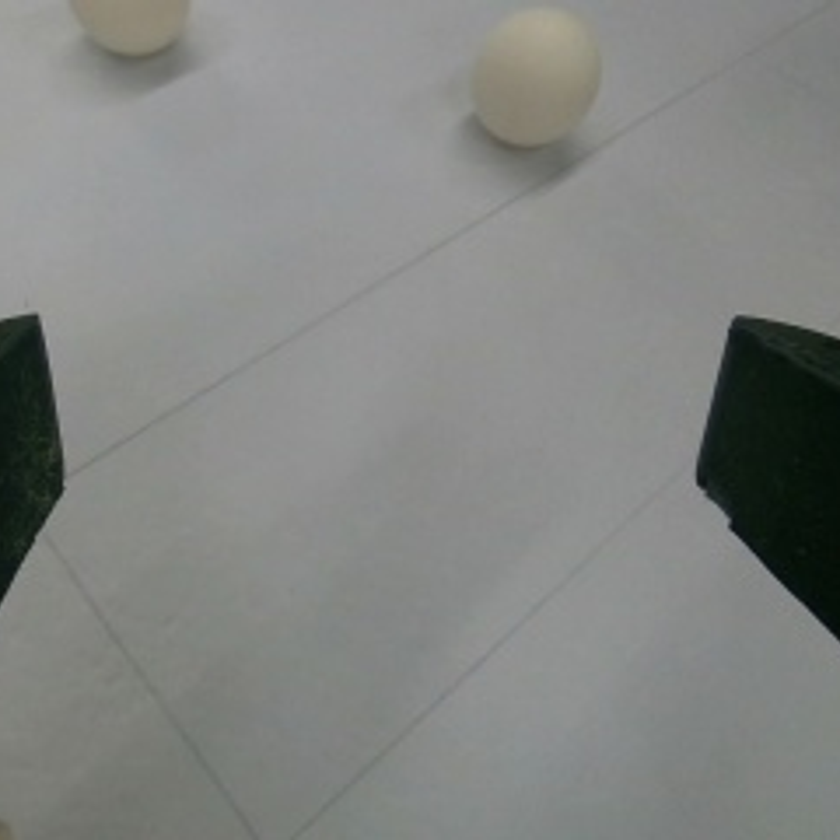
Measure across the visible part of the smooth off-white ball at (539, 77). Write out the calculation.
Actual size ~ 3.7 cm
Opposite edges: (474, 77), (600, 77)
Size in pixels = 600 - 474 = 126 px
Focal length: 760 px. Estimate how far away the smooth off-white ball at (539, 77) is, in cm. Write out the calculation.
Depth = focal length * actual size / size in pixels = 760 * 3.7 / 126 = 22.3 cm
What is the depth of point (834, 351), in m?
0.084
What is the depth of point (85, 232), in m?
0.217
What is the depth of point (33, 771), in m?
0.145
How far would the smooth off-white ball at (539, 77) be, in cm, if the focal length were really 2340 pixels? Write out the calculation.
Depth = focal length * actual size / size in pixels = 2340 * 3.7 / 126 = 68.7 cm
